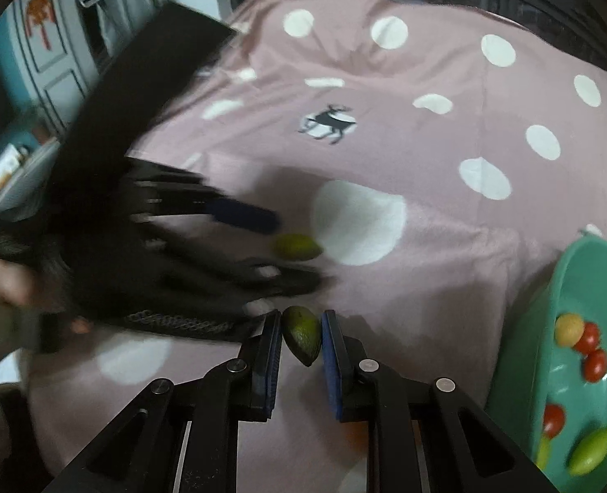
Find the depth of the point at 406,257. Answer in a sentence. The point at 406,257 has a depth from the camera of 6.5in.
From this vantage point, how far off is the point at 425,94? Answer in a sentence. Along the camera's viewing axis, the point at 425,94 is 13.5in out.
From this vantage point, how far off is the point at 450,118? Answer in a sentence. The z-distance from the camera to the point at 450,118 is 11.7in.
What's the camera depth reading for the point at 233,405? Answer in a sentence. The distance between the camera and the point at 233,405 comes out to 2.5in.
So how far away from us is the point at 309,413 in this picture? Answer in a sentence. The camera is separated from the point at 309,413 by 4.8in.
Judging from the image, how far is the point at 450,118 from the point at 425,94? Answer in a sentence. The 3D distance between the point at 450,118 and the point at 425,94 comes to 3.3in.
